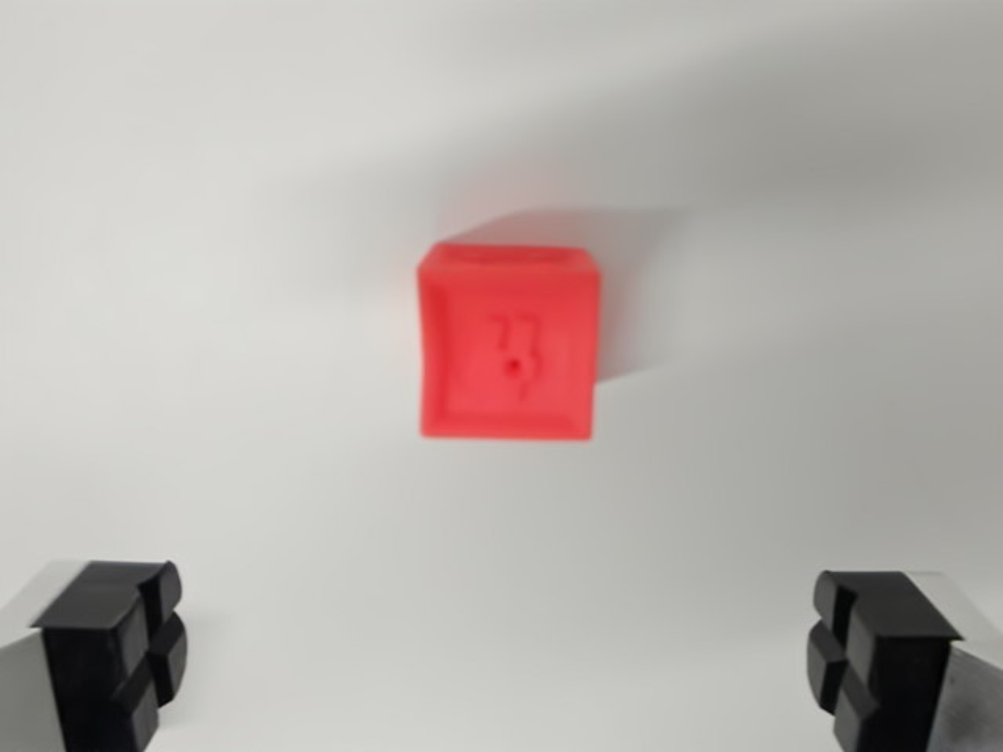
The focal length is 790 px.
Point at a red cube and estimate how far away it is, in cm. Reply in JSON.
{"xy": [510, 312], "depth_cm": 23.6}
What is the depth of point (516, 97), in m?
0.264
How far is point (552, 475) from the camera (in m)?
0.303
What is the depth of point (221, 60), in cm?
26.0
